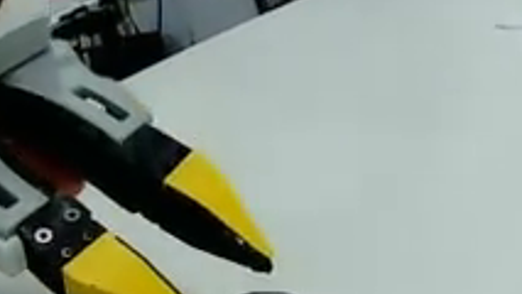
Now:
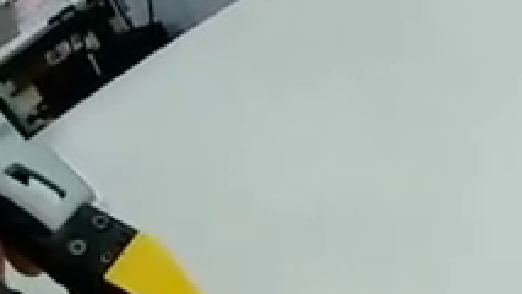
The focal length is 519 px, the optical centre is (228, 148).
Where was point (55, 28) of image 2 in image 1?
[65, 25]
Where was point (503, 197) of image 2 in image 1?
[487, 225]
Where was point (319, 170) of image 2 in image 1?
[321, 187]
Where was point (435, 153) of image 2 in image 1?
[428, 182]
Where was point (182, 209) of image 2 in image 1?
hidden
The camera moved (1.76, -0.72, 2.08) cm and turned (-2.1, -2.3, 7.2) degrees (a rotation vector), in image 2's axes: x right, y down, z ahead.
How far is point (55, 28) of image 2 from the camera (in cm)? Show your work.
In image 1: (65, 25)
Lens distortion: too large to triangulate
Depth by eye ≈ 72.5 cm
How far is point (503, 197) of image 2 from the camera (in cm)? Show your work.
In image 1: (487, 225)
Lens distortion: too large to triangulate
Depth by eye ≈ 17.5 cm
